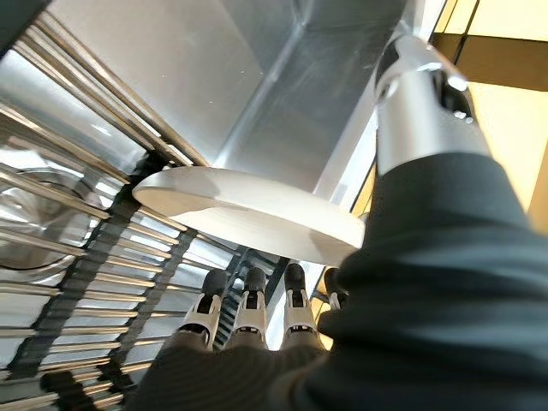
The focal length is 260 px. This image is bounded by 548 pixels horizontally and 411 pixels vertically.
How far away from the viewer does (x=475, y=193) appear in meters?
0.056

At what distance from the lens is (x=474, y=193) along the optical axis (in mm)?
56

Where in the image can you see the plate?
[249,210]

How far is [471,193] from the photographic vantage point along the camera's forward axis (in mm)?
56

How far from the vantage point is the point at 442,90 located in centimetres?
7.2

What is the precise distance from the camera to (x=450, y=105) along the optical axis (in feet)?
0.228
